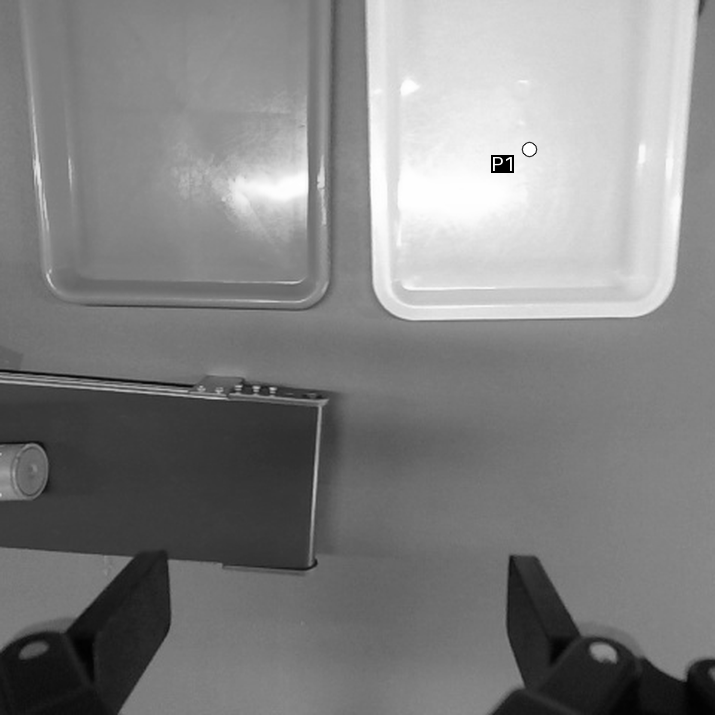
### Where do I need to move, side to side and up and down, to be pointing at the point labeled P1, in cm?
Right by 14.4 cm, up by 20.4 cm

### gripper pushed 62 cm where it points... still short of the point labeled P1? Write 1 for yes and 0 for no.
0

